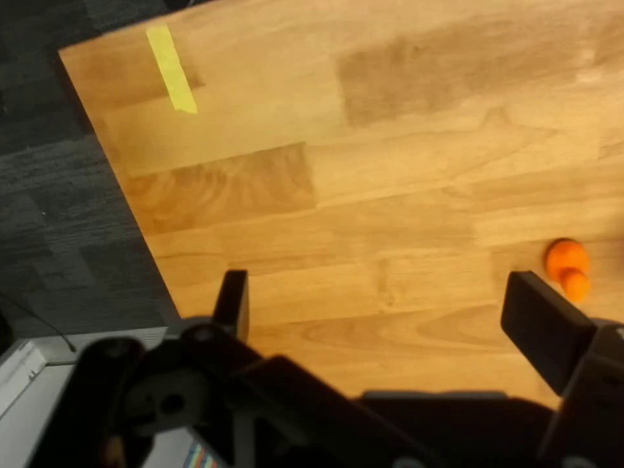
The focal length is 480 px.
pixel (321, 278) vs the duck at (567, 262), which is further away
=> Pixel (321, 278) is farther.
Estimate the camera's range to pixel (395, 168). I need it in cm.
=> Looks like 48.9 cm.
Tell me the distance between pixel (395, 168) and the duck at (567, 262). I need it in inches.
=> Straight line: 7.6 in.
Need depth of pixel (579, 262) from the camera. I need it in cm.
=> 48.5 cm, roughly.
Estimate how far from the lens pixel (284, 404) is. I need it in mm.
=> Looks like 84 mm.
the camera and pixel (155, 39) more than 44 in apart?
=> No.
